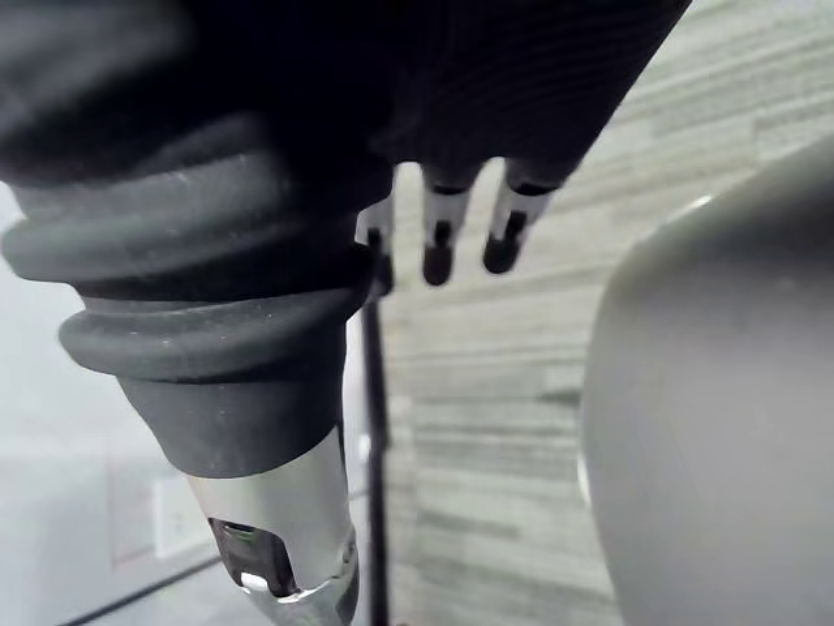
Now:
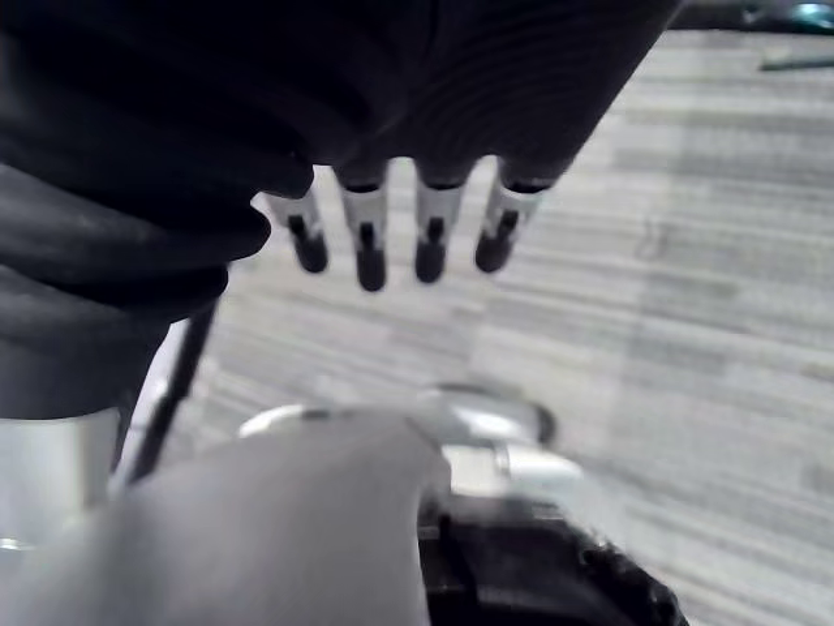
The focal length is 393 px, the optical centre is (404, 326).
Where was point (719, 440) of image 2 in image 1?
out of view
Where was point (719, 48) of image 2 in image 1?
out of view
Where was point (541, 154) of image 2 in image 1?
on the gripper
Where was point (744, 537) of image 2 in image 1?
out of view
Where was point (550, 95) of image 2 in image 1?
on the gripper
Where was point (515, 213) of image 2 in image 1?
on the gripper
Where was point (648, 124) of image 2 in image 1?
out of view
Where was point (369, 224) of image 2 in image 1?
moved
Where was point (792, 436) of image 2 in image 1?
out of view
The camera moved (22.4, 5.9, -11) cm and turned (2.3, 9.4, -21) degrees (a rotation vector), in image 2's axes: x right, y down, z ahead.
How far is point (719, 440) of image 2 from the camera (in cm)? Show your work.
Match in image 1: out of view, so can't triangulate
Estimated depth ≈ 49.0 cm
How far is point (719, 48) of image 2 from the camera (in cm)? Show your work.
Match in image 1: out of view, so can't triangulate
Estimated depth ≈ 58.9 cm
